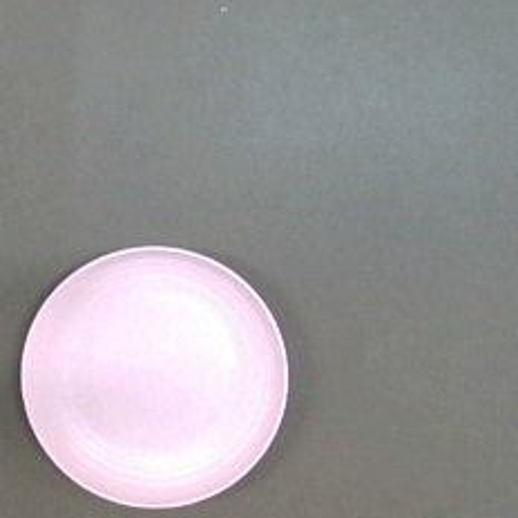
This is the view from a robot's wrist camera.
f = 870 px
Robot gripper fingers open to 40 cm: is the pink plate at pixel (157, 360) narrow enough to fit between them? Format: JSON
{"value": true}
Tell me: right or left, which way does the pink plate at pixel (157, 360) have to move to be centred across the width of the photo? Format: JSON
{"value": "right"}
